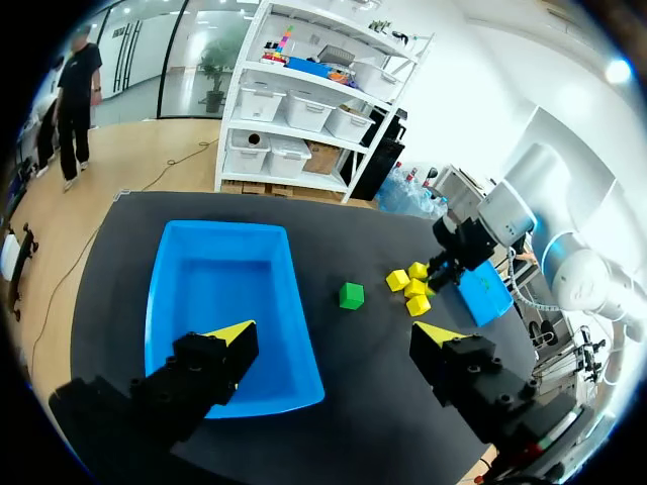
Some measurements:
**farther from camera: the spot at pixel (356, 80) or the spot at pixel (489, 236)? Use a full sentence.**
Of the spot at pixel (356, 80) and the spot at pixel (489, 236), the camera is farther from the spot at pixel (356, 80).

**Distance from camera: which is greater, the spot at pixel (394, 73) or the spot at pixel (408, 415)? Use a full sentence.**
Between the spot at pixel (394, 73) and the spot at pixel (408, 415), the more distant from the lens is the spot at pixel (394, 73).

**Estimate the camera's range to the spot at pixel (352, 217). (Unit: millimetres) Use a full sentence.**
The spot at pixel (352, 217) appears at a camera distance of 503 millimeters.

